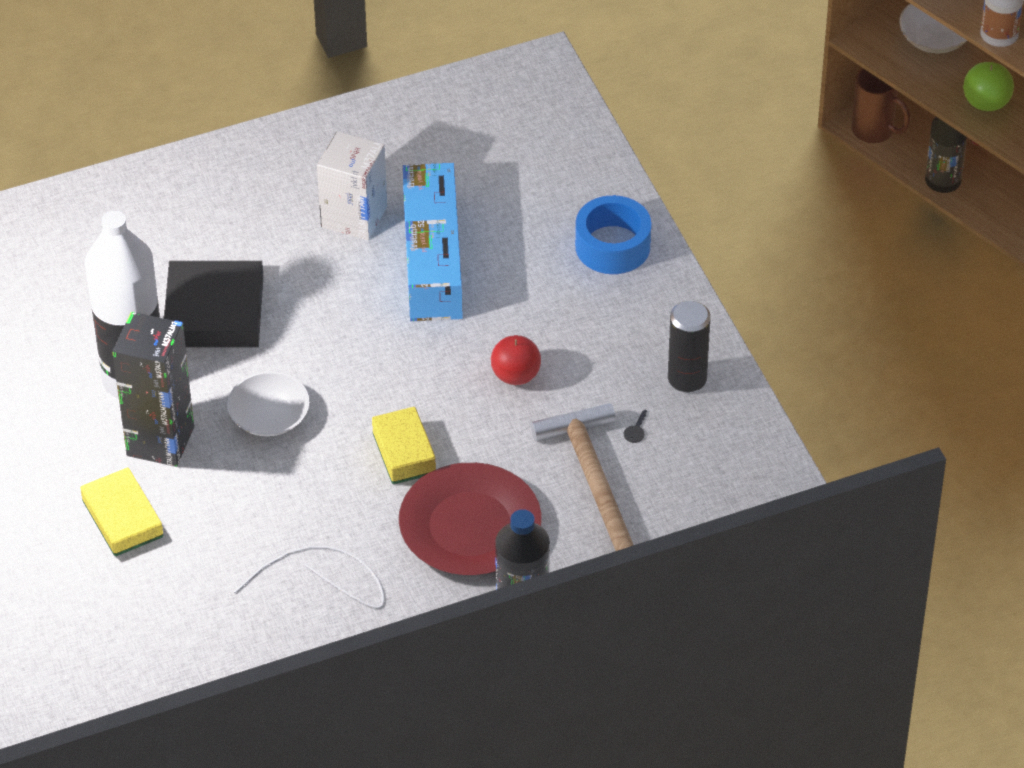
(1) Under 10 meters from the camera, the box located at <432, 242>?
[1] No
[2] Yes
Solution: 2
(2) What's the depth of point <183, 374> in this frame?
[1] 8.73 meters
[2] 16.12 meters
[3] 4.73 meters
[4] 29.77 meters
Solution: 3
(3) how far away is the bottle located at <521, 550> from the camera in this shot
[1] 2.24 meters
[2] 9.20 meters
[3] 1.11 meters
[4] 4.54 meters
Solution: 4
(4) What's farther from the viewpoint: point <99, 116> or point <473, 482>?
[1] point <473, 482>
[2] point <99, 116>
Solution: 2
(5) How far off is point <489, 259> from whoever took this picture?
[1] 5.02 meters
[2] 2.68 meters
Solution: 1
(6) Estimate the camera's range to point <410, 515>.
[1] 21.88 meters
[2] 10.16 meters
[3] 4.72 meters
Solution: 3
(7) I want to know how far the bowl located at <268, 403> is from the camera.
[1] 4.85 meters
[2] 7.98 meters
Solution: 1
